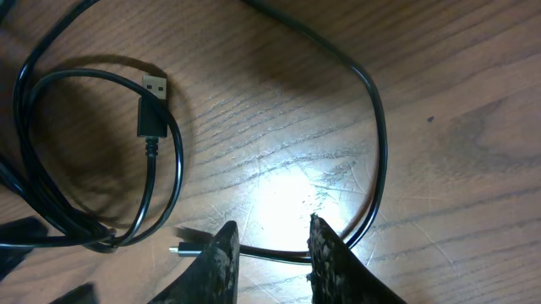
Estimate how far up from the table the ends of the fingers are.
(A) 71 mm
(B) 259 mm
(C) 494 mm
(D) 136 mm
(A)
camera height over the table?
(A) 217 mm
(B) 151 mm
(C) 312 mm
(B)
